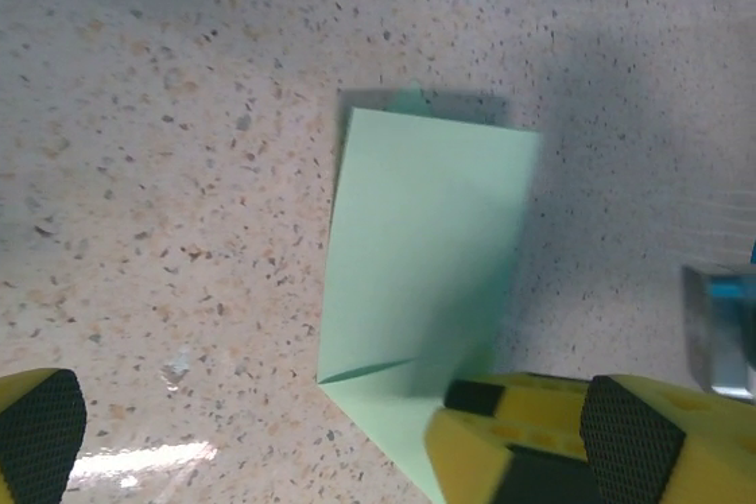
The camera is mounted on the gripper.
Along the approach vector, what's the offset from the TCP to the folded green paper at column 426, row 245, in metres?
0.112 m.

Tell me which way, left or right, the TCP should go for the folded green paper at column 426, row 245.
Right.

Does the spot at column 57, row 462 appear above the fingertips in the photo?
No.

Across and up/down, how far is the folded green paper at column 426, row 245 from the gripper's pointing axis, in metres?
Right: 0.037 m, down: 0.037 m.

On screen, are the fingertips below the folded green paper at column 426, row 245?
Yes.

